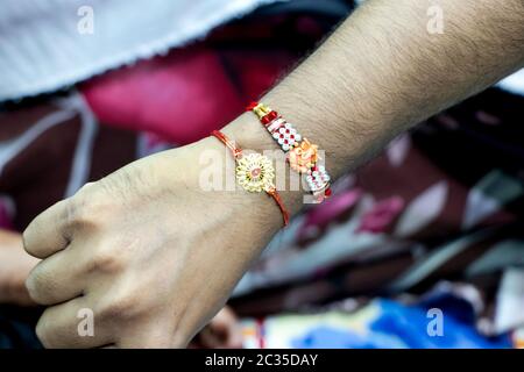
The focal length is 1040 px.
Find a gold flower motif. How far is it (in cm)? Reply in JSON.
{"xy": [255, 172], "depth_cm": 52.7}
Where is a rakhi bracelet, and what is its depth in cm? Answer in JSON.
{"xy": [295, 150], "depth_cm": 53.4}
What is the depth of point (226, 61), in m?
0.68
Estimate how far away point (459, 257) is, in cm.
69.1
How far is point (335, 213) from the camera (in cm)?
67.8
